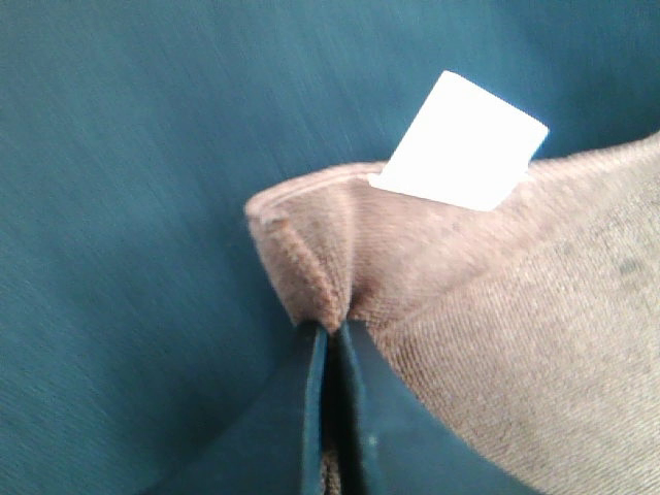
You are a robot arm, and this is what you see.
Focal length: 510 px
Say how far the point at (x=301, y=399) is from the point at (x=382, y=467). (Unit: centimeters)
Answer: about 2.2 cm
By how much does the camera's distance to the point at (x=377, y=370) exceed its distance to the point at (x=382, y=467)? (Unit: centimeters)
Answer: about 2.8 cm
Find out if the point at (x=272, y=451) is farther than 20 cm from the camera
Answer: no
